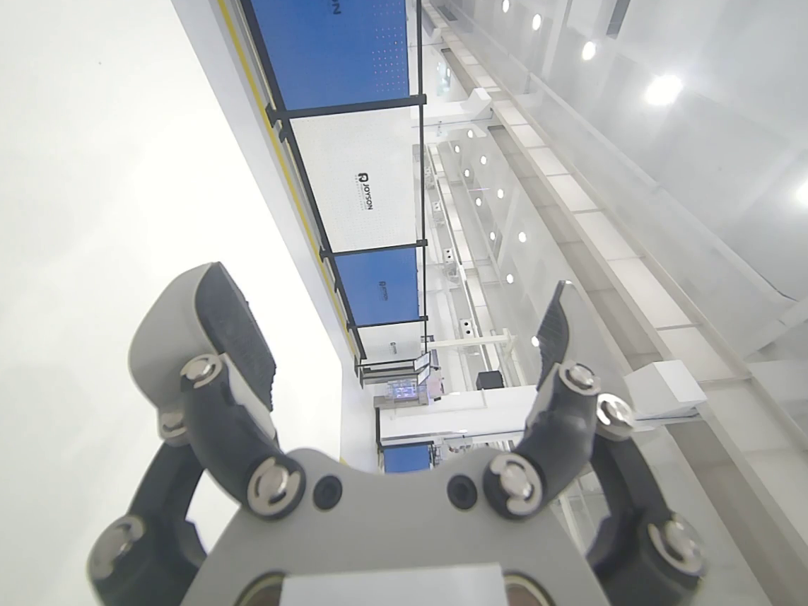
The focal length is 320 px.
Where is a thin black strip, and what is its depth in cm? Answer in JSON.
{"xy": [420, 97], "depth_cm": 213.0}
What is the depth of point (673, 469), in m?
3.56
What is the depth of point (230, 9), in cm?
169.6
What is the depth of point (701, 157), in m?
3.79
